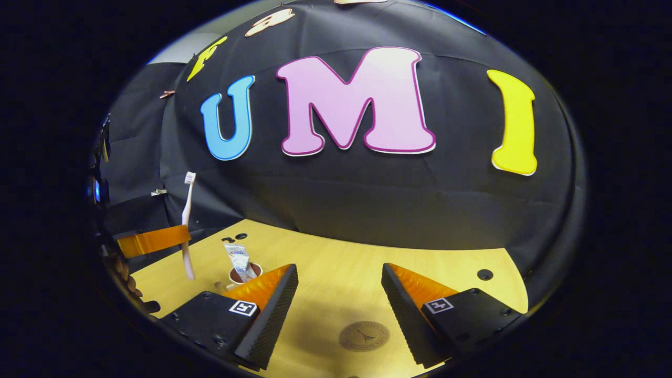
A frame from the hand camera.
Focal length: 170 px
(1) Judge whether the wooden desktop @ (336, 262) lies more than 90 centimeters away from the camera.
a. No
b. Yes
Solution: a.
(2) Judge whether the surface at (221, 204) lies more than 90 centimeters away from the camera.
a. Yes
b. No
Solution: b.
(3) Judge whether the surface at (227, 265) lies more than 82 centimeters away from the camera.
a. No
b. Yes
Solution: a.
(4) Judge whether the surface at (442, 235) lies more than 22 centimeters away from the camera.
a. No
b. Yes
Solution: b.
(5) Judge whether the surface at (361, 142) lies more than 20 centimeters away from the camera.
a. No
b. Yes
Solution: b.
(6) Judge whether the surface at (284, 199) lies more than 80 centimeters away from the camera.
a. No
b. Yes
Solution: a.
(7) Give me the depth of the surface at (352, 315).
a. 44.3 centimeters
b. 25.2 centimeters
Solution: b.
